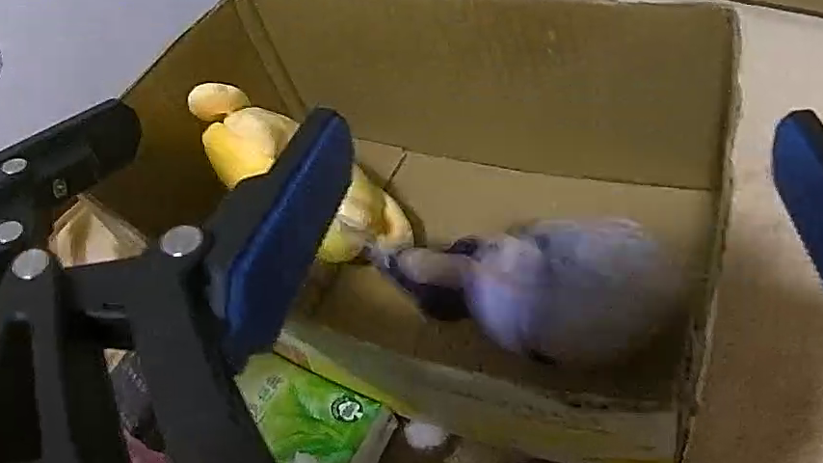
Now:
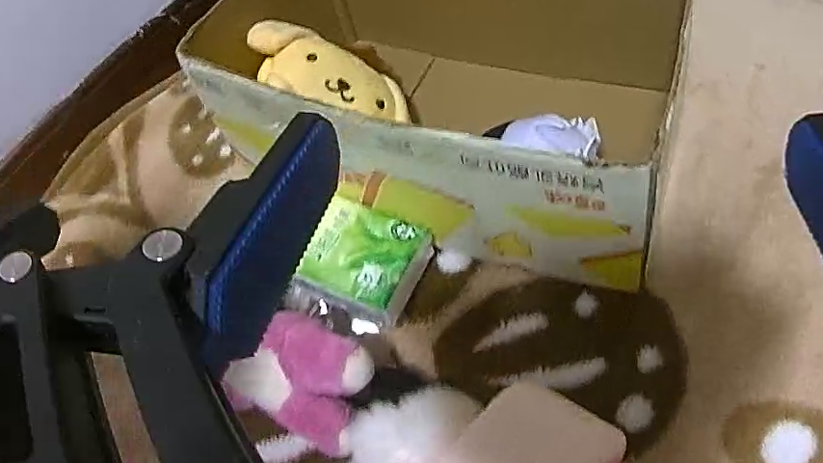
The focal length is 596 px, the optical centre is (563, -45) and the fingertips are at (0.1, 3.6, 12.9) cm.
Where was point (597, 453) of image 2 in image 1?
out of view
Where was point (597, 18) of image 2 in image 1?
[608, 102]
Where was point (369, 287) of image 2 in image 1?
out of view
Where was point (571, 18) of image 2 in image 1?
[575, 103]
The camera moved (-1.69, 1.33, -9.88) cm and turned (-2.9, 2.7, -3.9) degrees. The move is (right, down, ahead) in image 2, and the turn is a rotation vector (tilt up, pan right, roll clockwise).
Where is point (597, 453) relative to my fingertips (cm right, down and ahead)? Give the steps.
In image 1: out of view, so can't triangulate
Depth ≈ 16.1 cm
Right of the camera ≈ 1.2 cm
Down from the camera ≈ 18.3 cm
From the fingertips = (right, down, depth) - fingertips = (1.2, 18.3, 16.1) - (0.1, 3.6, 12.9) = (1.1, 14.7, 3.2) cm
Between the fingers? no
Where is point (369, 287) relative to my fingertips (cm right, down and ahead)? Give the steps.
In image 1: out of view, so can't triangulate
Depth ≈ 22.8 cm
Right of the camera ≈ -8.7 cm
Down from the camera ≈ 15.0 cm
From the fingertips = (right, down, depth) - fingertips = (-8.7, 15.0, 22.8) - (0.1, 3.6, 12.9) = (-8.8, 11.4, 9.9) cm
Between the fingers? no
